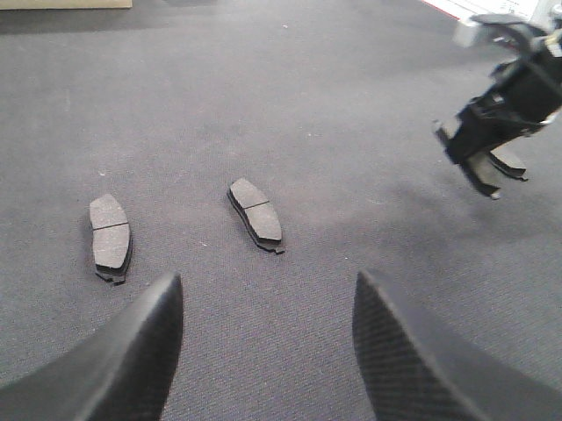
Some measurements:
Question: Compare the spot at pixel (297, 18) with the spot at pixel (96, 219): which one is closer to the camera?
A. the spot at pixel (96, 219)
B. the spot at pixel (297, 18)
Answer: A

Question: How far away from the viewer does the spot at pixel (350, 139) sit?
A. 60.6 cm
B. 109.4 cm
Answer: A

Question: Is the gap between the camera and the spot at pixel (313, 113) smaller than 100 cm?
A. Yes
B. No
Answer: A

